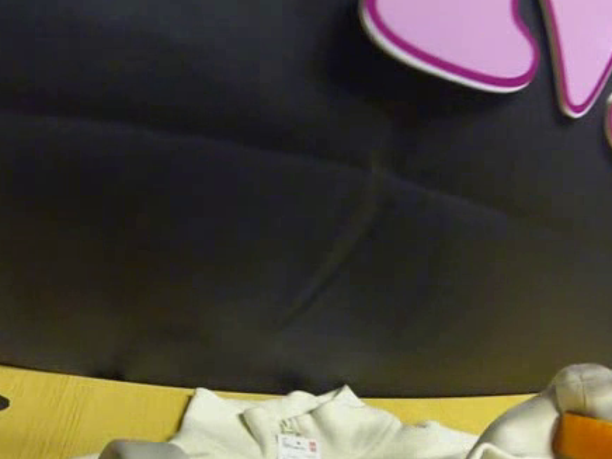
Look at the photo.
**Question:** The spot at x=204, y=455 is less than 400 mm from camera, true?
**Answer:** yes

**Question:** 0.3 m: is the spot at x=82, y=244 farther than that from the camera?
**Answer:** no

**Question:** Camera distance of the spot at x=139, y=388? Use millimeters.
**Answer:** 337

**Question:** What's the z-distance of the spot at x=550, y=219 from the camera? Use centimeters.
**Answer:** 29.8

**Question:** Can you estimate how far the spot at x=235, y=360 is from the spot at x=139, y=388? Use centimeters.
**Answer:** 9.3

